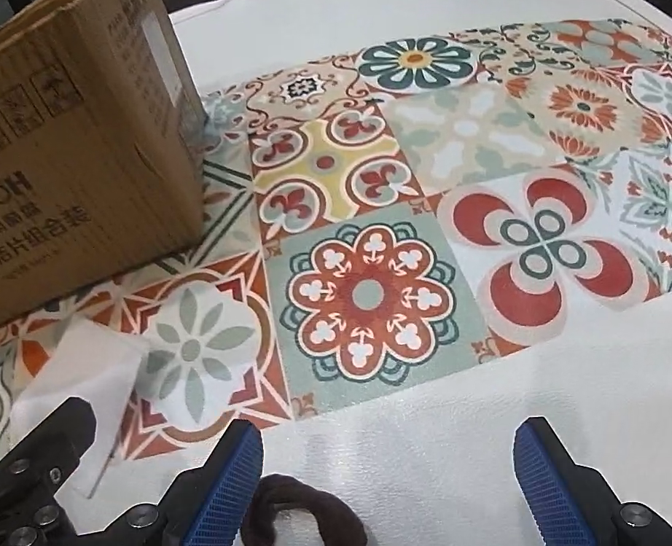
**Report the depth value at the point at 401,538. (in millimeters) Leave out the unit.**
147

**how far is it the point at 305,413 to the point at 401,538
(in millimeters) Leave out the unit.**
66

**Depth estimate for the point at 305,413, please. (in millimeters) Leave out the unit.**
184

**depth of the point at 653,105
(in millimeters) Leave out the unit.**
260

**How far away does the point at 379,324 sit from the point where this was shot, in millimeters? Leave out the unit.**
201

